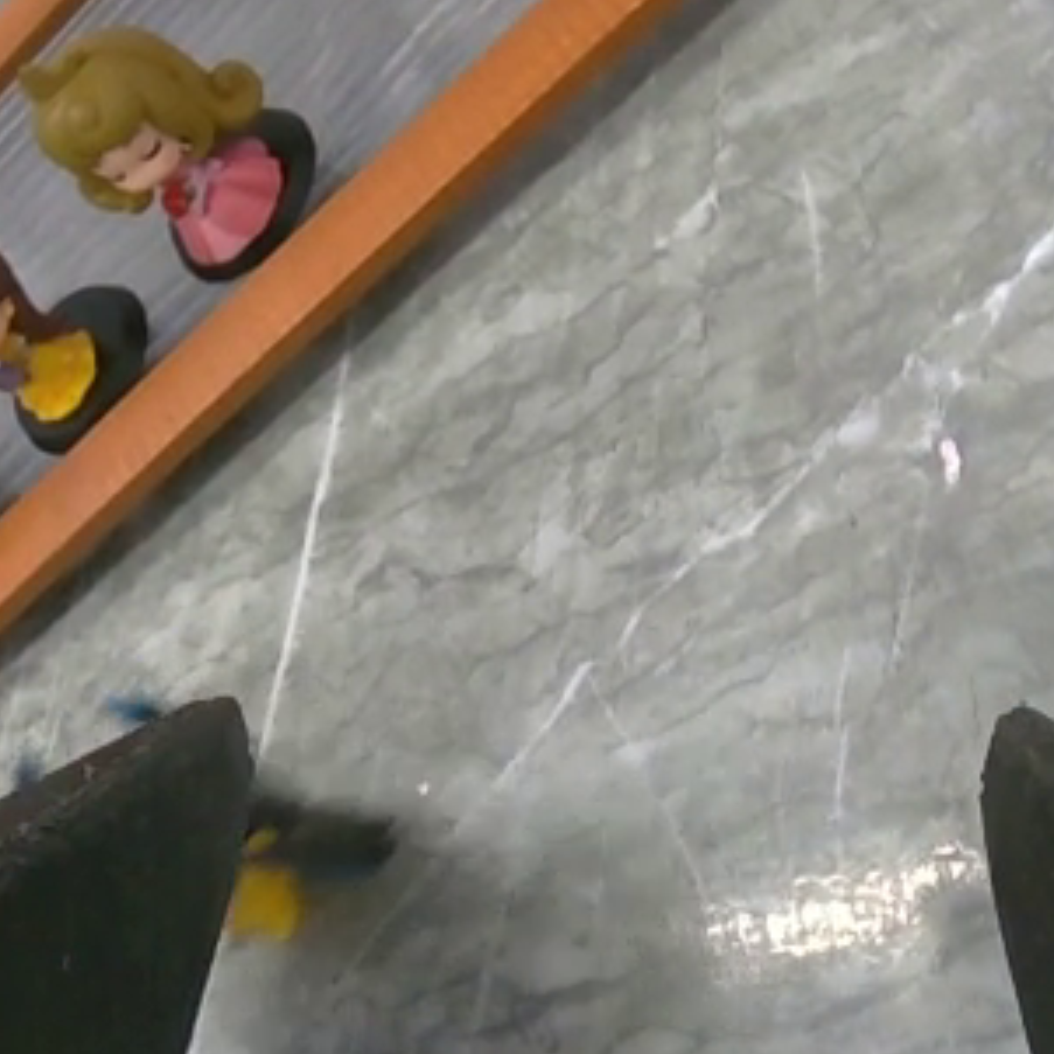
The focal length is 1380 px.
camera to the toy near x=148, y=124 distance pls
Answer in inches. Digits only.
12

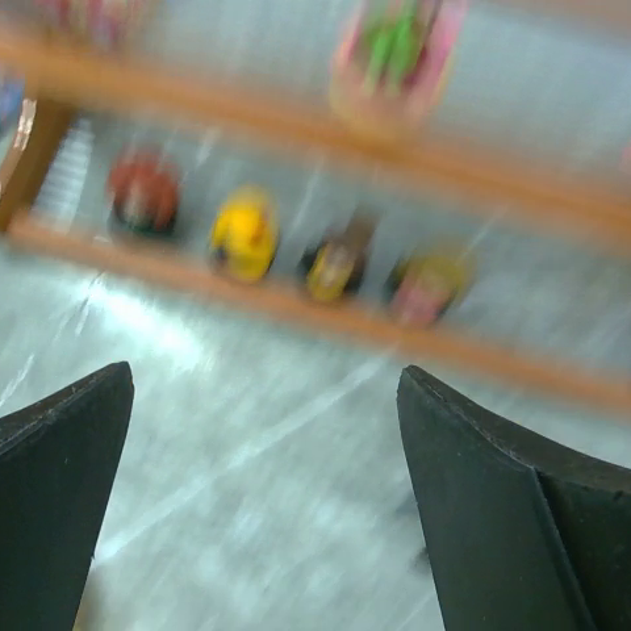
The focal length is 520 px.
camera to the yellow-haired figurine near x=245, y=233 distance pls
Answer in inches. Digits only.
12

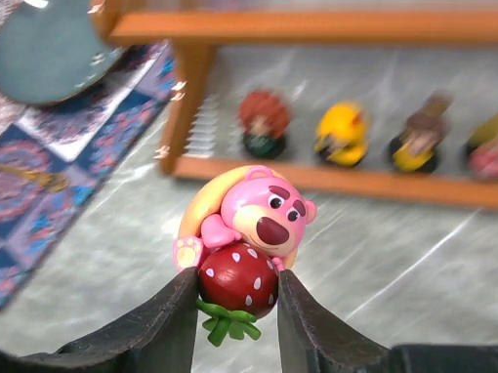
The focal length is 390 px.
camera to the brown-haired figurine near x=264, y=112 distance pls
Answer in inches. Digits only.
13

